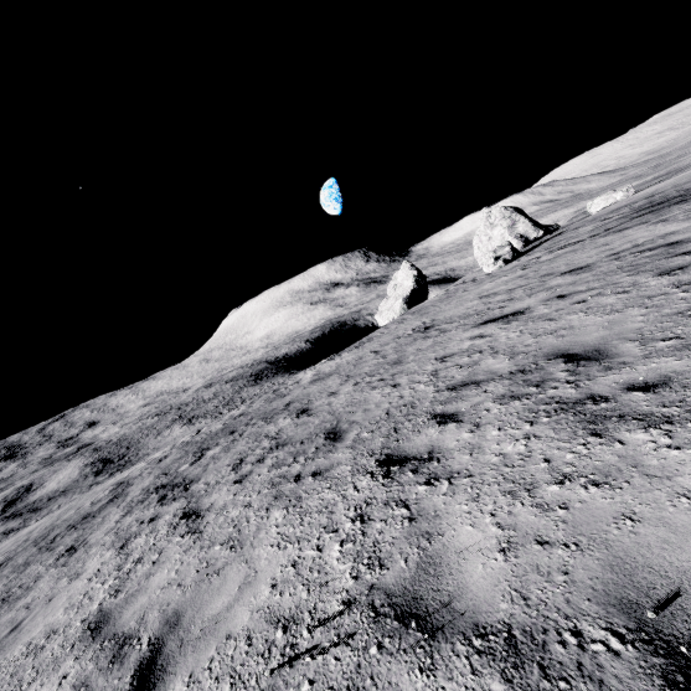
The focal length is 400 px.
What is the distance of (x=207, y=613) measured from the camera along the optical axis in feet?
12.9

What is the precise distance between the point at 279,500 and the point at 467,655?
3637mm

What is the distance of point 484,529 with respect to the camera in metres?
3.18

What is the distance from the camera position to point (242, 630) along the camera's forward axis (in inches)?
136

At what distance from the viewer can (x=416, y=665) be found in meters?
2.42

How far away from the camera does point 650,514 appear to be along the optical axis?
2579 millimetres

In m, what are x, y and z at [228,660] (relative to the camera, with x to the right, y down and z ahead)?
(-0.94, 2.55, 3.21)

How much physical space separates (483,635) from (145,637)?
3520mm

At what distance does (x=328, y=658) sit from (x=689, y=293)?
6.33 metres

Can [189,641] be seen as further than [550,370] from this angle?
No

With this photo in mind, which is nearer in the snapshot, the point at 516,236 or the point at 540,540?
the point at 540,540

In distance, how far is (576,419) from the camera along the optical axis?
392 centimetres

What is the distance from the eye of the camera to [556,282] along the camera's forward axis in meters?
10.4

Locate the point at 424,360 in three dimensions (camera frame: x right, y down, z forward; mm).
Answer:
(1864, 364, 9275)

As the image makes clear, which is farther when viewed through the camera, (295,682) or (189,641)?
(189,641)

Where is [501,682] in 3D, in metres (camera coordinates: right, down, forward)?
(0.83, 1.80, 2.10)

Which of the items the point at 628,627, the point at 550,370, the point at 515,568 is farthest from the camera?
the point at 550,370

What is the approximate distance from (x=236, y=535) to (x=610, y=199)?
37.3 m

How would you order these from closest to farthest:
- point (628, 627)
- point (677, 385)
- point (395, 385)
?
point (628, 627)
point (677, 385)
point (395, 385)

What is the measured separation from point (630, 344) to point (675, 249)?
4.64 metres

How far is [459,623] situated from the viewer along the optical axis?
8.32 feet

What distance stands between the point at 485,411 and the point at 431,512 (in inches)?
73.5

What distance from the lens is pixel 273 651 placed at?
308cm
